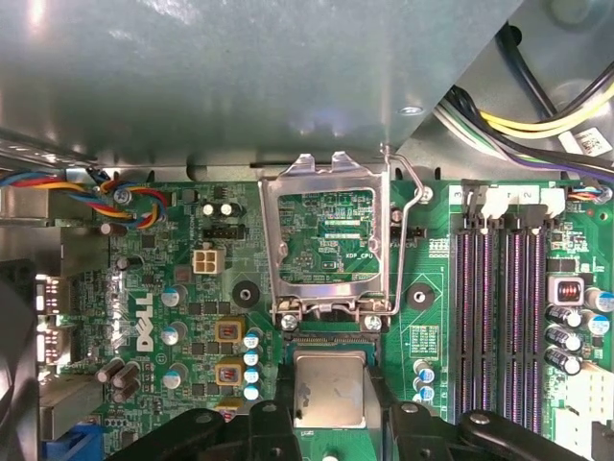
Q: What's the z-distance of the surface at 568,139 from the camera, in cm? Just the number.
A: 16.0
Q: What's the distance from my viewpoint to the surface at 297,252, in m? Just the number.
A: 0.166
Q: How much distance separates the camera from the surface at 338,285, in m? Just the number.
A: 0.160
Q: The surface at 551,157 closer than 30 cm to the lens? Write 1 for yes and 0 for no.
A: 1
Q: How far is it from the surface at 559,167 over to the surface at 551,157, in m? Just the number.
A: 0.006
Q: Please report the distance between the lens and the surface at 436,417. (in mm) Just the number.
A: 109
